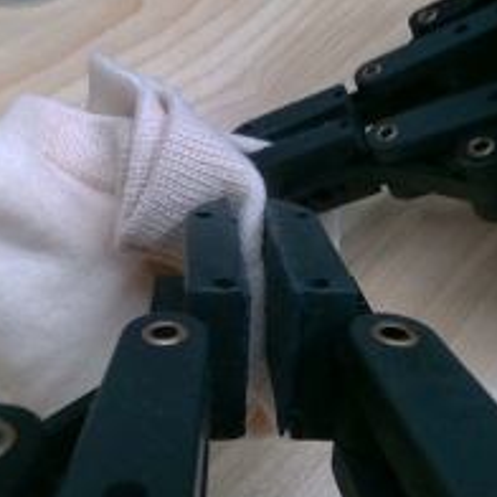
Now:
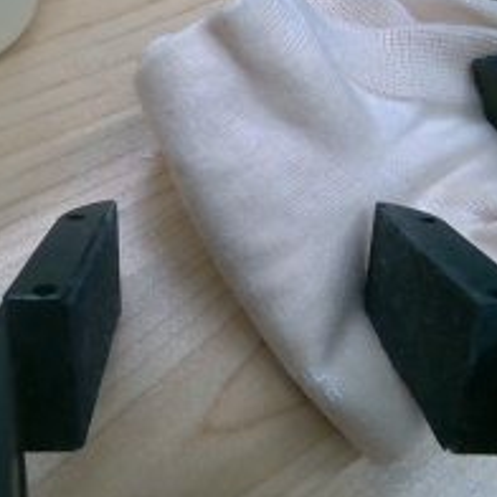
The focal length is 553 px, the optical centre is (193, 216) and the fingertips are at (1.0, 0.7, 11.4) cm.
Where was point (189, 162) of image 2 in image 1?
out of view
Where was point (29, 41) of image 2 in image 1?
out of view
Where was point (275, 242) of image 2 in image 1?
[33, 359]
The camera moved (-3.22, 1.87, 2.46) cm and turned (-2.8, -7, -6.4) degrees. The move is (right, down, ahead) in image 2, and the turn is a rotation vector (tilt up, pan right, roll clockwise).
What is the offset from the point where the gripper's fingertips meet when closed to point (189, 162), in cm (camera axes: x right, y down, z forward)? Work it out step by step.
Match in image 1: out of view, so can't triangulate
Depth by eye ≈ 8.8 cm
Right of the camera = (x - centre x) * depth / focal length = (189 - 193) * 8.8 / 553 = -0.1 cm
Down from the camera = (y - centre y) * depth / focal length = (162 - 216) * 8.8 / 553 = -0.9 cm
Offset = (right, down, depth) - fingertips = (-0.1, -0.9, 8.8) - (1.0, 0.7, 11.4) = (-1.1, -1.6, -2.6) cm
Is that point where the fingertips would close? no
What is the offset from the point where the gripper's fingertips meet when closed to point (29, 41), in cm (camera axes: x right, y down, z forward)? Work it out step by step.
Match in image 1: out of view, so can't triangulate
Depth by eye ≈ 14.1 cm
Right of the camera = (x - centre x) * depth / focal length = (29 - 193) * 14.1 / 553 = -4.2 cm
Down from the camera = (y - centre y) * depth / focal length = (41 - 216) * 14.1 / 553 = -4.5 cm
Offset = (right, down, depth) - fingertips = (-4.2, -4.5, 14.1) - (1.0, 0.7, 11.4) = (-5.2, -5.2, 2.7) cm
Is that point where the fingertips would close? no
